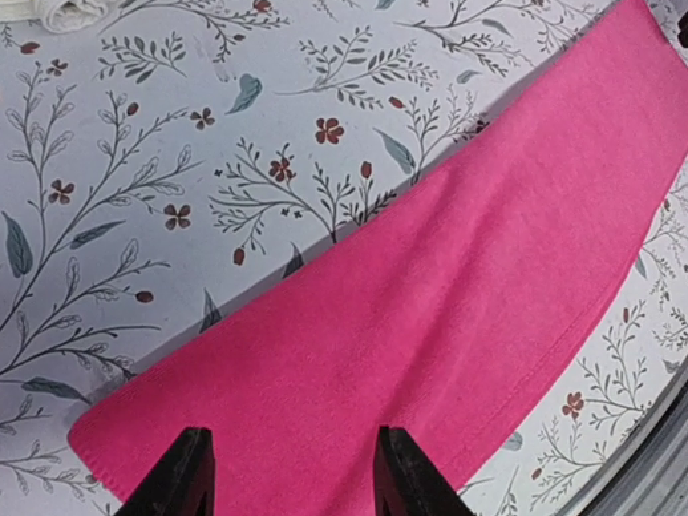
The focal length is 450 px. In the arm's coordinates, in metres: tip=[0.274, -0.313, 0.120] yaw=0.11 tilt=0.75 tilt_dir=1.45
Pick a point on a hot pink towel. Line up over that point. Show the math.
Hot pink towel: pixel (434, 325)
Spot straight below the gripper: (246, 395)
Error right in the image ~ 0.097 m
Error up in the image ~ 0.032 m
Image right, in the arm's axes = (cos(yaw), sin(yaw)) = (cos(0.11), sin(0.11)) = (0.994, 0.110)
Image up, in the arm's axes = (-sin(yaw), cos(yaw)) = (-0.110, 0.994)
Move = error right * image right + error up * image up = 0.097 * (0.994, 0.110) + 0.032 * (-0.110, 0.994) = (0.093, 0.042) m
Goal = tip + move = (0.274, -0.313) + (0.093, 0.042) = (0.367, -0.271) m
Distance to move = sqrt(0.093**2 + 0.042**2) = 0.102 m
Lined up already (within 0.02 m)? 0.102 >= 0.02, so no
